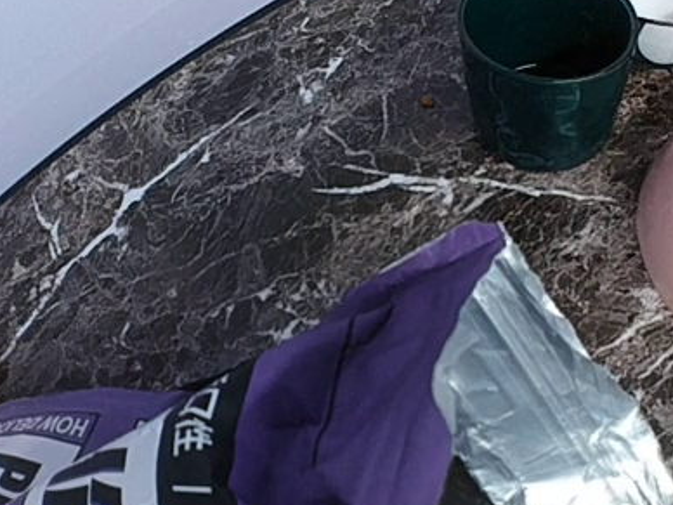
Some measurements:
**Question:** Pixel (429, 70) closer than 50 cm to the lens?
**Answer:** yes

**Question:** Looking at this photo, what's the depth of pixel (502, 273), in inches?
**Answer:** 5.5

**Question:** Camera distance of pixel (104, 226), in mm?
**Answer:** 385

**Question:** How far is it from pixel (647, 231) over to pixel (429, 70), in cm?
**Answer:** 17.4

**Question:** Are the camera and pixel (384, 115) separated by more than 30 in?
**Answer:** no

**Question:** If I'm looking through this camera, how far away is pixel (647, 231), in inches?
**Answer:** 10.8

